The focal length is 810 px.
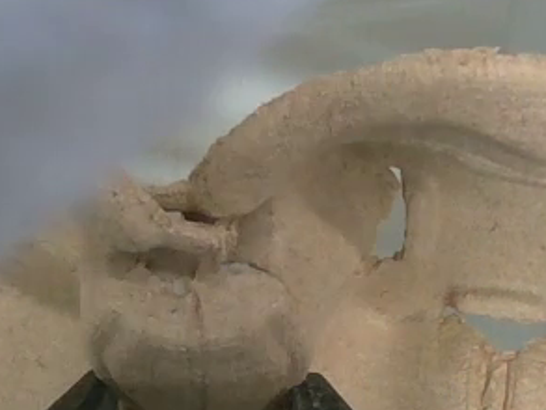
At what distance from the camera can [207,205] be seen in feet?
0.376

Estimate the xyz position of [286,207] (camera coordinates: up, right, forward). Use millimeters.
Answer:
(-1, 2, 120)

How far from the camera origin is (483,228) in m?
0.147

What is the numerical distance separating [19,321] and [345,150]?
0.273 ft

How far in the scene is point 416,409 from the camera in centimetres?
15.1

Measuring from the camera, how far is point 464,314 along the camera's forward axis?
0.524 ft

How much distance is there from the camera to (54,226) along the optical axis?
16.2 cm

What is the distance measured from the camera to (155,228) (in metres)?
0.115

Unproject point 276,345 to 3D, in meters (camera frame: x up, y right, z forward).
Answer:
(-0.022, 0.000, 0.124)

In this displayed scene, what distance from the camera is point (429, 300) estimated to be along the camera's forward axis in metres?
0.158

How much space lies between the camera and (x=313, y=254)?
0.432ft

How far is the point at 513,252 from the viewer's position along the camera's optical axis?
147 millimetres

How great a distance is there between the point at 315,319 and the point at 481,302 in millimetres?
38

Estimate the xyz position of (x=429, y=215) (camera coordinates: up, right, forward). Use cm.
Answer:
(-0.2, 2.8, 14.8)
